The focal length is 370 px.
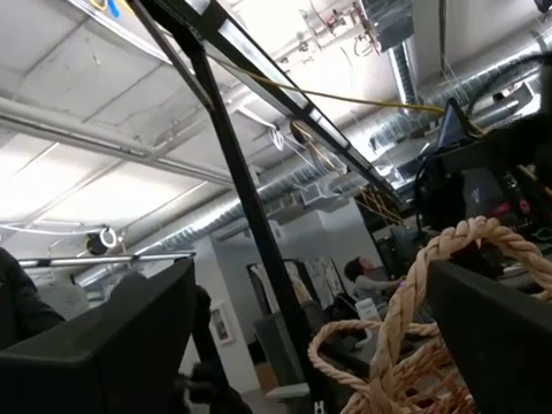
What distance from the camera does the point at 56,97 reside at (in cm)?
291.5

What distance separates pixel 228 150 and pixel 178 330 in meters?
0.805

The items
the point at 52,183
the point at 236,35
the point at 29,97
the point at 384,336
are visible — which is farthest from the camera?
the point at 52,183

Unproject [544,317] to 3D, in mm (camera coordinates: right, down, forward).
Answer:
(51, 21, 68)

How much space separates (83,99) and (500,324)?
11.471 ft

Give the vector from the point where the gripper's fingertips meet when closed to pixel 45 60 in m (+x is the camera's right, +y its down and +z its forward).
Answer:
(-1.614, -1.039, 2.485)

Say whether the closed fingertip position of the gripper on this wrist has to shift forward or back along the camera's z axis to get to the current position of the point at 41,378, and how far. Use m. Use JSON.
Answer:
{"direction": "back", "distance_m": 0.063}

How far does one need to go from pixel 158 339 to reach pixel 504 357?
7.3cm

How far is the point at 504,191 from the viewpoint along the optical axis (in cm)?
99.9

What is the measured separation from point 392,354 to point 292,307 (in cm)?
64.1

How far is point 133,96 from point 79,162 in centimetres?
98.9

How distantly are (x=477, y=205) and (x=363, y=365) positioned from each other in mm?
725

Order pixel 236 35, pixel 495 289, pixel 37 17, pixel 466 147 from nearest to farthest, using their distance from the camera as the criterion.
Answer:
pixel 495 289 < pixel 466 147 < pixel 236 35 < pixel 37 17

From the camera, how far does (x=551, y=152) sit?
39.5 cm

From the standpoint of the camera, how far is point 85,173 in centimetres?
387.0

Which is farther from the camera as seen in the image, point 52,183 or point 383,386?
point 52,183

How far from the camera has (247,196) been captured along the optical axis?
0.836 metres

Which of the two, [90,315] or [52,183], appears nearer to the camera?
[90,315]

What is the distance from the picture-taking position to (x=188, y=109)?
3.650 metres

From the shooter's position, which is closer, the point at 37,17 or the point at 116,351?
the point at 116,351

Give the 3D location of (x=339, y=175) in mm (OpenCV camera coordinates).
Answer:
(913, -450, 5303)

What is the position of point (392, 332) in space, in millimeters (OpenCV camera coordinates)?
(48, 51, 150)

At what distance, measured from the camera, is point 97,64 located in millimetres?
2803

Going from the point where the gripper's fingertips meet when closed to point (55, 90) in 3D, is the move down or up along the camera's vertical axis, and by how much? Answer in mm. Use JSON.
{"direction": "up", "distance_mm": 912}

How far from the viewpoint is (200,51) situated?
95.2 centimetres

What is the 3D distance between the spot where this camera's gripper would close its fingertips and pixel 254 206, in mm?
723

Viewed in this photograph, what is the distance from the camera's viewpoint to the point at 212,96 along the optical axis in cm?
91.1
